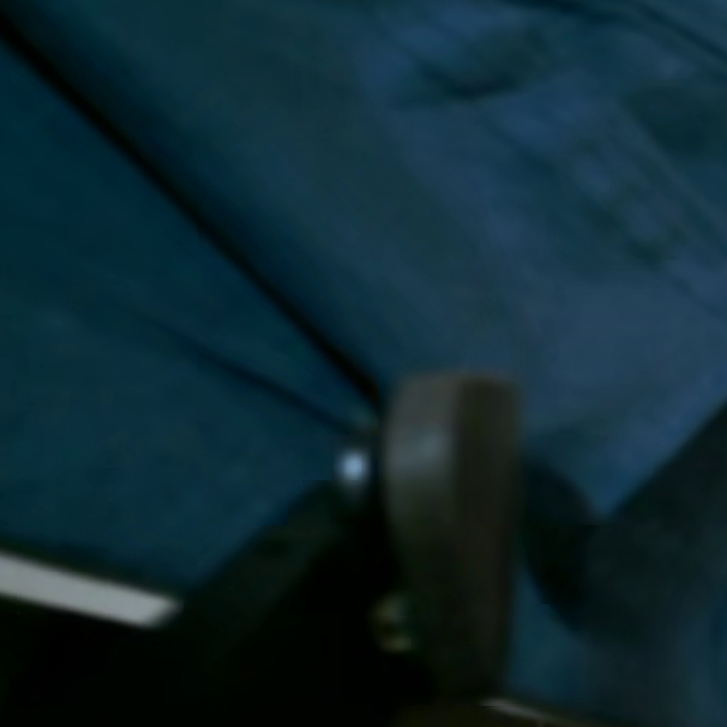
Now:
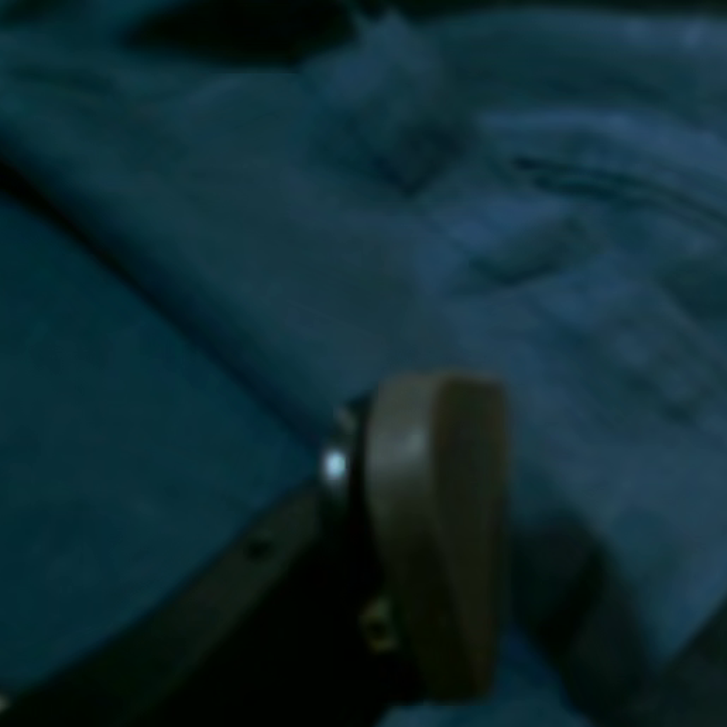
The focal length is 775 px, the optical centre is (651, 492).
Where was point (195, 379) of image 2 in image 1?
[116, 188]
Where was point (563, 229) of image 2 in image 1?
[527, 42]
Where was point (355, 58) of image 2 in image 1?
out of view
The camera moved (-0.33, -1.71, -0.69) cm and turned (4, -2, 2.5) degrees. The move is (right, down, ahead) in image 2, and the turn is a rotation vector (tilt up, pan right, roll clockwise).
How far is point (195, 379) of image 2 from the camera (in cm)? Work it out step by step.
In image 1: (116, 188)
Lens distortion: small
Corrected for the turn = (116, 188) rotated by (-4, 2, -2.5) degrees = (156, 277)
Disparity in y = 277 - 379 = -102 px
Pixels from centre = 277 - 492 = -215 px
Depth = (focal length × move down - pixels from centre × move ahead) / disparity = (775 × (-1.71) - (-215) × (-0.69)) / (-102) = (-1325.25 - 148.35) / (-102) = -1473.6 / (-102) = 14.4 cm
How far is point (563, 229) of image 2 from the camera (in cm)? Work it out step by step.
In image 1: (527, 42)
Lens distortion: small
Corrected for the turn = (527, 42) rotated by (-4, 2, -2.5) degrees = (541, 119)
Disparity in y = 119 - 229 = -110 px
Pixels from centre = 119 - 492 = -373 px
Depth = (focal length × move down - pixels from centre × move ahead) / disparity = (775 × (-1.71) - (-373) × (-0.69)) / (-110) = (-1325.25 - 257.37) / (-110) = -1582.62 / (-110) = 14.4 cm
